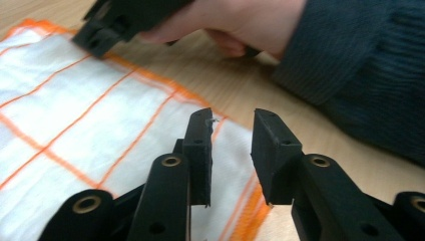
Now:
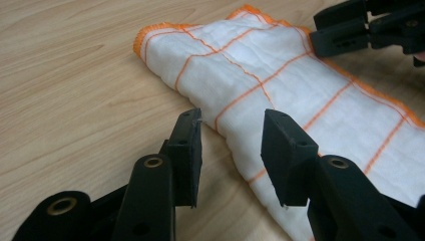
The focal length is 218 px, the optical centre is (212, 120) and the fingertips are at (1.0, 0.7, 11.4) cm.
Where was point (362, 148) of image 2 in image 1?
[116, 141]
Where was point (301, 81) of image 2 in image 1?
[62, 90]
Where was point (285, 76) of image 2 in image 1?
[46, 90]
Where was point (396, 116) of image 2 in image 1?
[162, 97]
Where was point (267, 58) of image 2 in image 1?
[29, 75]
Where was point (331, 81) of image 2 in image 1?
[103, 80]
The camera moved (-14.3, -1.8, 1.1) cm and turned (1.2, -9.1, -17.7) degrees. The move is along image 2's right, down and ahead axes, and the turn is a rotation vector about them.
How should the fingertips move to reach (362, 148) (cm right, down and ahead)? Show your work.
Same point in image 1: (116, 141)
Lens distortion: small
Without the rotation = (116, 141) rotated by (-1.2, 9.1, 17.7) degrees = (152, 121)
Disparity in x = 152 - 362 = -210 px
Pixels from centre = 152 - 212 = -60 px
Depth = (focal length · move right - pixels from centre · move ahead) / disparity = (218 · (-14.3) - (-60) · 1.1) / (-210) = (-3117.4 - (-66)) / (-210) = -3051.4 / (-210) = 14.5 cm
Right of the camera = (x - centre x) · depth / focal length = (362 - 212) · 14.5 / 218 = 10.0 cm
Down from the camera = (y - centre y) · depth / focal length = (148 - 120) · 14.5 / 218 = 1.9 cm
From the fingertips = (right, down, depth) - fingertips = (10.0, 1.9, 14.5) - (1.0, 0.7, 11.4) = (9.0, 1.2, 3.1) cm
Between the fingers? no
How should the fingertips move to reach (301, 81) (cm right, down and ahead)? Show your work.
Same point in image 1: (62, 90)
Lens distortion: small
Without the rotation = (62, 90) rotated by (-1.2, 9.1, 17.7) degrees = (122, 62)
Disparity in x = 122 - 301 = -179 px
Pixels from centre = 122 - 212 = -90 px
Depth = (focal length · move right - pixels from centre · move ahead) / disparity = (218 · (-14.3) - (-90) · 1.1) / (-179) = (-3117.4 - (-99)) / (-179) = -3018.4 / (-179) = 16.9 cm
Right of the camera = (x - centre x) · depth / focal length = (301 - 212) · 16.9 / 218 = 6.9 cm
Down from the camera = (y - centre y) · depth / focal length = (81 - 120) · 16.9 / 218 = -3.0 cm
From the fingertips = (right, down, depth) - fingertips = (6.9, -3.0, 16.9) - (1.0, 0.7, 11.4) = (5.9, -3.7, 5.5) cm
Between the fingers? no
